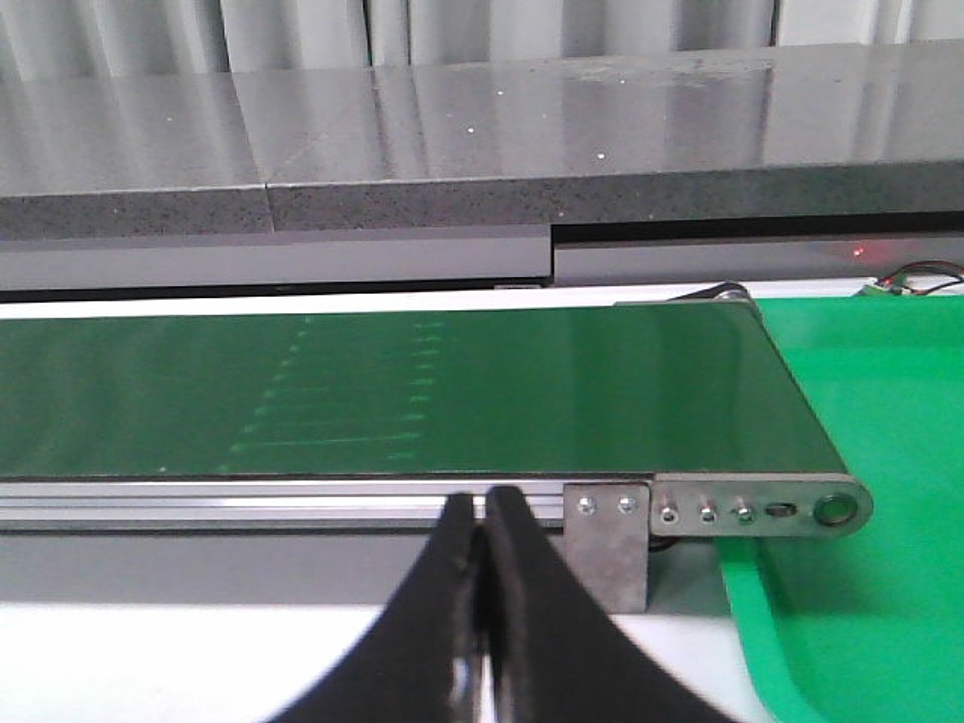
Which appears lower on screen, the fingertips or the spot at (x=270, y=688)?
the spot at (x=270, y=688)
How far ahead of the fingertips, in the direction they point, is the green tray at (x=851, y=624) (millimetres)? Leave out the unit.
147
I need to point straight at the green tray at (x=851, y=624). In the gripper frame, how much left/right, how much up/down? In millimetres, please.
right 147 / down 141
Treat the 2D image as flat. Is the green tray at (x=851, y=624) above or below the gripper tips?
below
